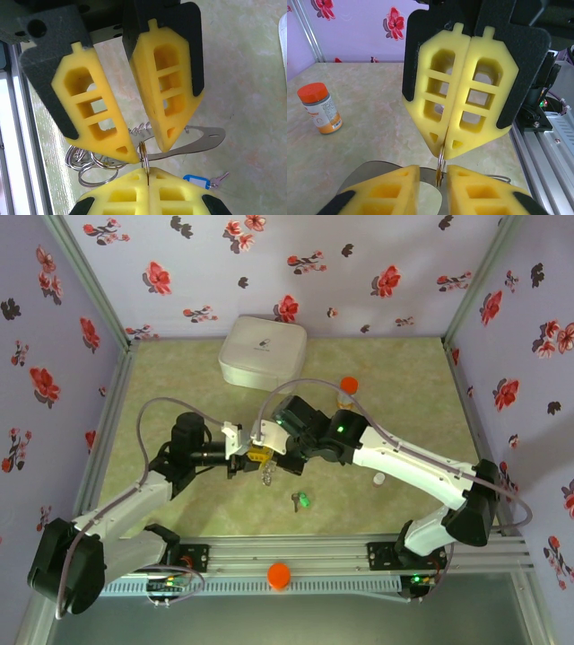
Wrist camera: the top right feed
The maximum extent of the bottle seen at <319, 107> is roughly 11.5 centimeters.
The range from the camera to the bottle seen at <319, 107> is 35.8 centimeters.
